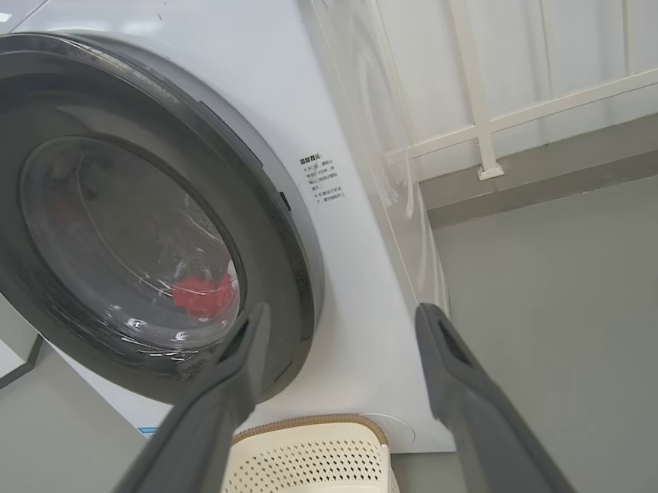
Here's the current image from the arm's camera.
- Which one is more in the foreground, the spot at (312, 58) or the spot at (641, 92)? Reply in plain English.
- The closer one is the spot at (312, 58).
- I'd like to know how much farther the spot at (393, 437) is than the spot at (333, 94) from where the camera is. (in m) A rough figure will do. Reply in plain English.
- The spot at (393, 437) is farther by 0.21 m.
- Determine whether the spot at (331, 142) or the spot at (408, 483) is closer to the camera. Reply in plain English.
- That's the spot at (331, 142).
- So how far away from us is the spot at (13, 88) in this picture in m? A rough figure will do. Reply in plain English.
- The camera is 0.31 m from the spot at (13, 88).
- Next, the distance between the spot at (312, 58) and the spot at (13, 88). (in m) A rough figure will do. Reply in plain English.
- It's about 0.26 m.
